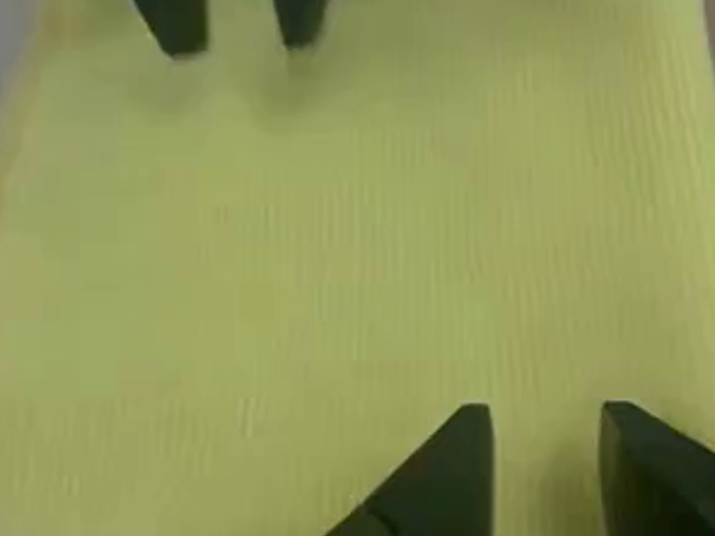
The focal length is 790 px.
The scene depth at the point at 192,397 is 5.1 inches.
The estimated depth of the point at 547,527 from the camera is 4.4 inches.
The point at 378,455 sits 4.8 inches from the camera.
Seen from the camera, the point at 573,167 lies at a depth of 5.5 inches.
From the viewpoint of this photo, the point at 13,27 is 8.1 inches away.
Judging by eye, the point at 32,315 is 5.7 inches from the camera.
